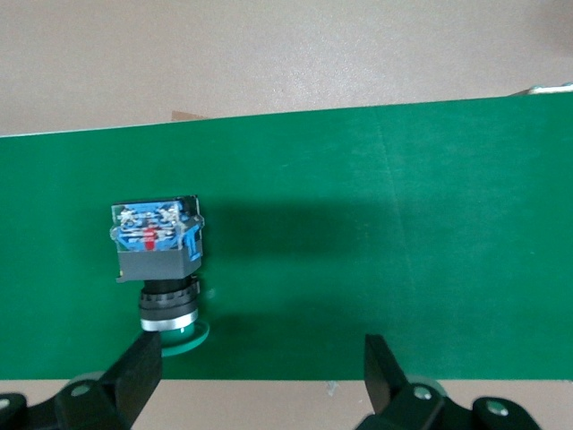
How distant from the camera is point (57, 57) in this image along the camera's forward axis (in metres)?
0.248

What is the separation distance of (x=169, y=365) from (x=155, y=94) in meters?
0.182

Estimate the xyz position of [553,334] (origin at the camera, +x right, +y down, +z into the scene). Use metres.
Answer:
(0.138, 0.062, 0.179)

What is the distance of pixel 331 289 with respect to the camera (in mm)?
184

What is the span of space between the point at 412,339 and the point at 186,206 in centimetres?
13.8

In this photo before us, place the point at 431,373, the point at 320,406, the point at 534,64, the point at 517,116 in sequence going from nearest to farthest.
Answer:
1. the point at 517,116
2. the point at 431,373
3. the point at 534,64
4. the point at 320,406

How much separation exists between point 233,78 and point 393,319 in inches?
7.32

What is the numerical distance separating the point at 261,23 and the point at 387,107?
0.120m

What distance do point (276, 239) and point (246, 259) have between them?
2.0cm

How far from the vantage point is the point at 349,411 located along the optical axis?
27.7cm

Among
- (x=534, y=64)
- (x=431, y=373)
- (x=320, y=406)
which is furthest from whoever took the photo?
(x=320, y=406)

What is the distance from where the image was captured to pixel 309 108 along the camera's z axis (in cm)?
23.8

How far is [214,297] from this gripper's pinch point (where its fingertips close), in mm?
43

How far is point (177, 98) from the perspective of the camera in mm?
245

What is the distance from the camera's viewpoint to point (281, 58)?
0.234 meters

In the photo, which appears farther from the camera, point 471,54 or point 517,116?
point 471,54

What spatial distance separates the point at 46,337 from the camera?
20.7 cm

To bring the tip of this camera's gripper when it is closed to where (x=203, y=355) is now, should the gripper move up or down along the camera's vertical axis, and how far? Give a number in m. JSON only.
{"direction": "down", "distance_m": 0.019}

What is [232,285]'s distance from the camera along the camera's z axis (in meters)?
0.189

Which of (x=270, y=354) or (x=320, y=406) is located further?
(x=320, y=406)

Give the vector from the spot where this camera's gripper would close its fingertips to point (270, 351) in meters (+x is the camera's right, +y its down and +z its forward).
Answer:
(0.001, 0.016, 0.029)

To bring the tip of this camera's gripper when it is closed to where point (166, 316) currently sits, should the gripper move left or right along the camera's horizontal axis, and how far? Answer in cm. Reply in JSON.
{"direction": "left", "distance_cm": 5.0}

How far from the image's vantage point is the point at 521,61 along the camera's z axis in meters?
0.221

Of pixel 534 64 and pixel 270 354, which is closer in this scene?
pixel 270 354

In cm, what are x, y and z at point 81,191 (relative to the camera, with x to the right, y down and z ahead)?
(-11.4, -1.4, 18.9)

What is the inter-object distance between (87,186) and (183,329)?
9.3 centimetres

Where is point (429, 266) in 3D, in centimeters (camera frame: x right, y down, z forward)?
(7.2, 2.6, 17.8)
